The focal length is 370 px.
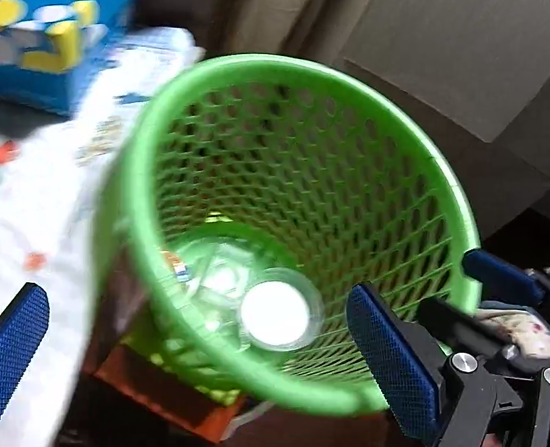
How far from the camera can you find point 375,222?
14.58 inches

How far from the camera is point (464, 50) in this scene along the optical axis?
52.1cm

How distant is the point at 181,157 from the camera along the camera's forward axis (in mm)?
296

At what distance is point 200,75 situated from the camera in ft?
0.798

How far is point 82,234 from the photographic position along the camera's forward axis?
8.03 inches

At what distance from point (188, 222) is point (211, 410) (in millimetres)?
251

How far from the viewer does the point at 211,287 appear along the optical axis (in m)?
0.415

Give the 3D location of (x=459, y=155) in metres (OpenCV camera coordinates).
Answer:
(0.403, -0.130, 0.725)

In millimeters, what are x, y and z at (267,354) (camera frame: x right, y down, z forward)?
(-4, 141, 388)

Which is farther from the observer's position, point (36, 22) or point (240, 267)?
point (240, 267)

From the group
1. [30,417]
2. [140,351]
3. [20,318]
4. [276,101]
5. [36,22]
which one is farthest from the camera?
[140,351]

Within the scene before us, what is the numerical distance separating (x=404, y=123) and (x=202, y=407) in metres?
0.405

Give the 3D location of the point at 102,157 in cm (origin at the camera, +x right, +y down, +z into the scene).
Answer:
(-11.8, -4.5, 23.6)

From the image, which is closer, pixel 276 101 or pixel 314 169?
pixel 276 101

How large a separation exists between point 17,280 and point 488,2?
66.9 cm

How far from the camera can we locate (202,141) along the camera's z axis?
12.05 inches

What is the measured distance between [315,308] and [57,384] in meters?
0.319

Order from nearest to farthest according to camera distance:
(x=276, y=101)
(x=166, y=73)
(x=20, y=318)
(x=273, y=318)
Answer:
1. (x=20, y=318)
2. (x=166, y=73)
3. (x=276, y=101)
4. (x=273, y=318)

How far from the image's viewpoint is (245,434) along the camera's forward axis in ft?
2.371

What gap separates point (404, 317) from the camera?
301mm

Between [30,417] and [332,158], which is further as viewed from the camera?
[332,158]

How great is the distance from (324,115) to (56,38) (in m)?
0.240

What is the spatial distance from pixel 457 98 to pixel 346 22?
24.5cm
